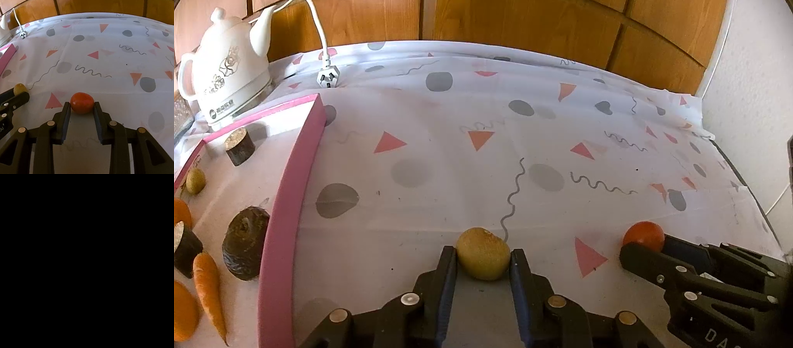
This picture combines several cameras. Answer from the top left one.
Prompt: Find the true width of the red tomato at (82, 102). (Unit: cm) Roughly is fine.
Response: 3 centimeters

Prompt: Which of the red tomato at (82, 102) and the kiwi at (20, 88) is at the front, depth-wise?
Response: the red tomato

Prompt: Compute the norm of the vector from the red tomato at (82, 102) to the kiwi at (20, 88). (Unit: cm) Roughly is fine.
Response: 11 centimeters

